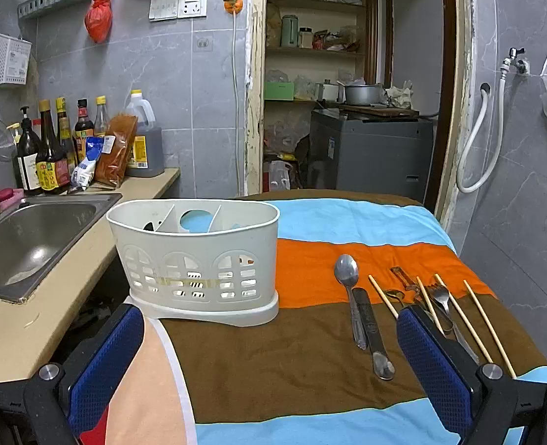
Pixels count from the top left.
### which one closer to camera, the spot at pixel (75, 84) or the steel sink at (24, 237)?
steel sink at (24, 237)

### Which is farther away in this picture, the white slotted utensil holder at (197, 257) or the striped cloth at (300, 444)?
white slotted utensil holder

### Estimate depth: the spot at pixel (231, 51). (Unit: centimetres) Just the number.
105.0

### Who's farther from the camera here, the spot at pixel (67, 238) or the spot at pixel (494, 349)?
spot at pixel (67, 238)

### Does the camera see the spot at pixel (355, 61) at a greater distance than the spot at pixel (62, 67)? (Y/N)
Y

